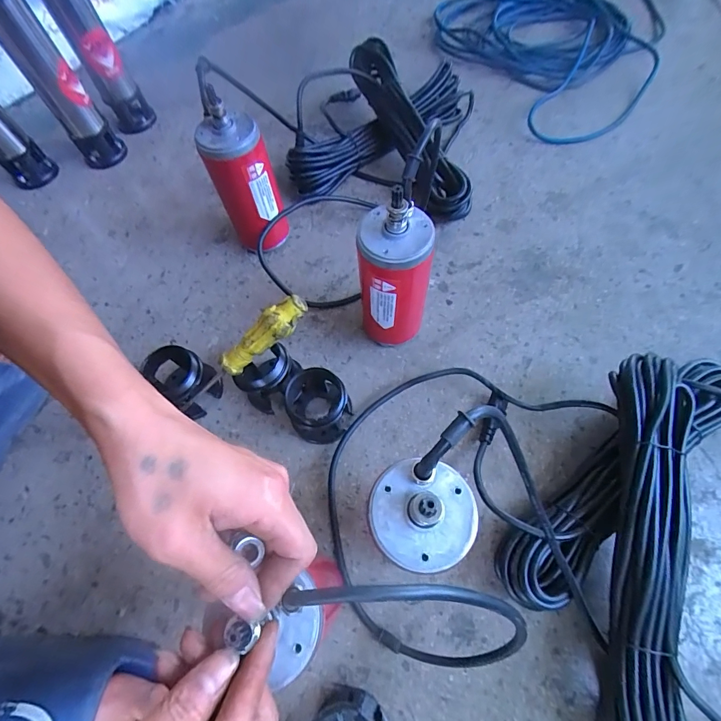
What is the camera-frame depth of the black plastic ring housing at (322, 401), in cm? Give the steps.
Edge pixels: (317, 367), (318, 444)
Real size parallel to the image plane ≈ 8.8 cm
Size in the image = √((318 - 317)² + (444 - 367)²) = 77 px
Focal length ≈ 390 px
Depth = focal length × real size / size in the image = 390 × 8.8 / 77 = 44.6 cm
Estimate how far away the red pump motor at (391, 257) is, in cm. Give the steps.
Edge pixels: (396, 186), (395, 345)
Real size parallel to the image plane ≈ 17.7 cm
Size in the image = √((396 - 395)² + (345 - 186)²) = 159 px
Depth = focal length × real size / size in the image = 390 × 17.7 / 159 = 43.4 cm
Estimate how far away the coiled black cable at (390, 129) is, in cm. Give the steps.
Edge pixels: (289, 176), (468, 177)
Real size parallel to the image plane ≈ 28.6 cm
Size in the image = √((468 - 289)² + (177 - 176)²) = 179 px
Depth = focal length × real size / size in the image = 390 × 28.6 / 179 = 62.3 cm
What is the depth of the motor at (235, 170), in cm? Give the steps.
Edge pixels: (204, 89), (278, 246)
Real size parallel to the image plane ≈ 22.6 cm
Size in the image = √((278 - 204)² + (246 - 89)²) = 174 px
Depth = focal length × real size / size in the image = 390 × 22.6 / 174 = 50.7 cm
